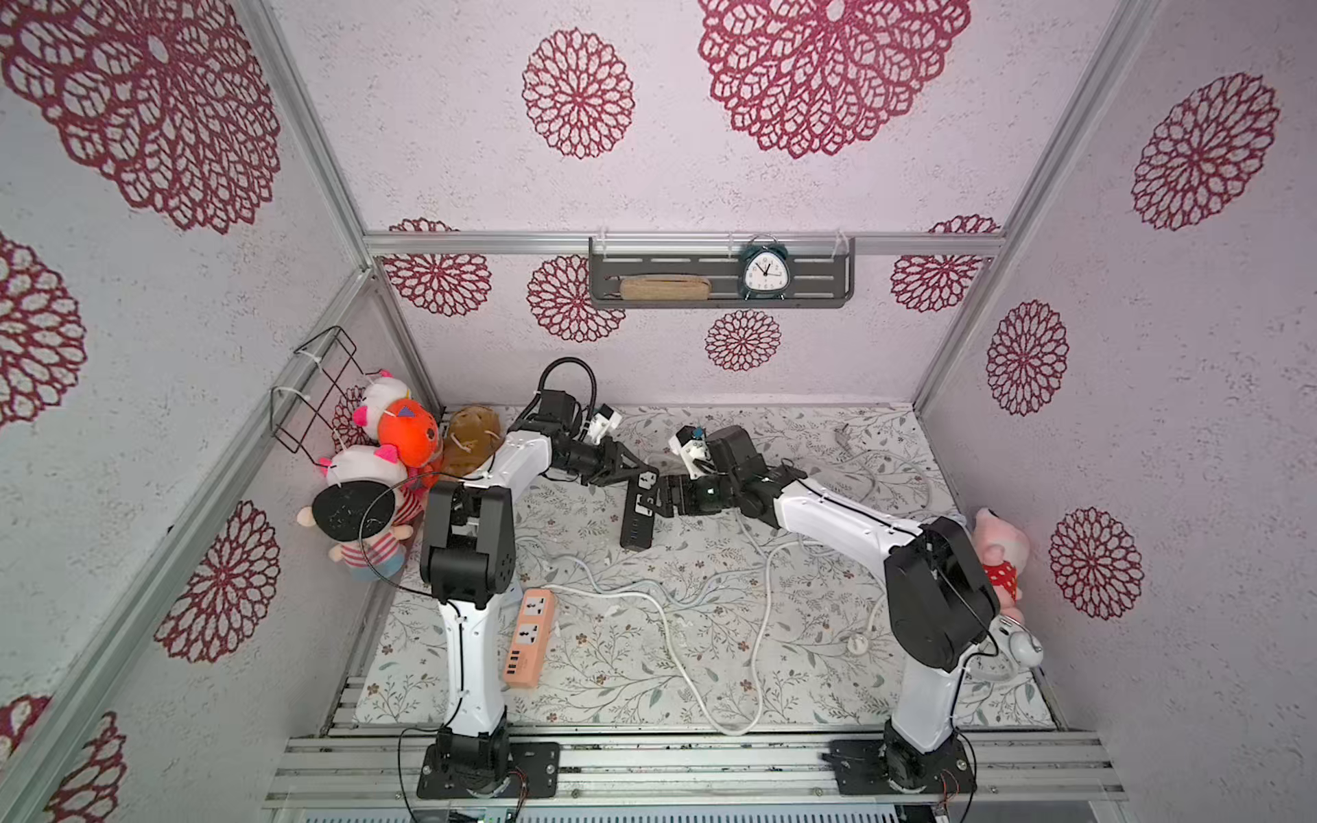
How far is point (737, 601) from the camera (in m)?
0.930
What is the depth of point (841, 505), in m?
0.601
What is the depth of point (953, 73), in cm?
76.3
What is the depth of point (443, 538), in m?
0.584
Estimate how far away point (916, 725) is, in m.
0.629
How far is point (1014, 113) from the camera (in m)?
0.807
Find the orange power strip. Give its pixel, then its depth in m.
(525, 659), 0.831 m
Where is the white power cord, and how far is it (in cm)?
(658, 602), 92.1 cm
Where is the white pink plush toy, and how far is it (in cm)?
(384, 391), 97.1 cm
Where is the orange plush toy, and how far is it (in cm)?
(409, 435), 92.1 cm
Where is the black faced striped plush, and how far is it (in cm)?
(369, 523), 79.6 cm
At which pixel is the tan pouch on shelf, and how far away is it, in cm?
(636, 287), 90.1 cm
